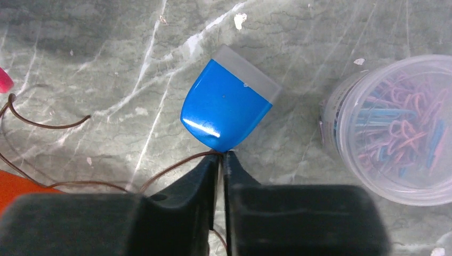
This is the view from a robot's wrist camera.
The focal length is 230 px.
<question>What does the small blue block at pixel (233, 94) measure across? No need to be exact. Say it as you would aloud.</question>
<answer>four centimetres</answer>
